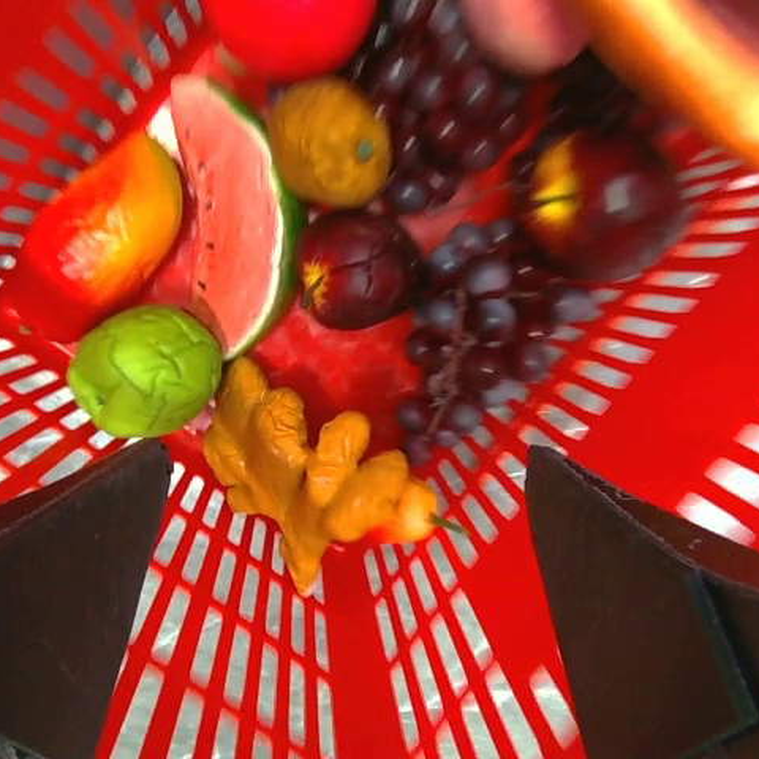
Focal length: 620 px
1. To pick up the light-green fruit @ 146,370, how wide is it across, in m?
Somewhere near 0.070 m.
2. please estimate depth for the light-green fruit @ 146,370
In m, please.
Its depth is about 0.292 m.
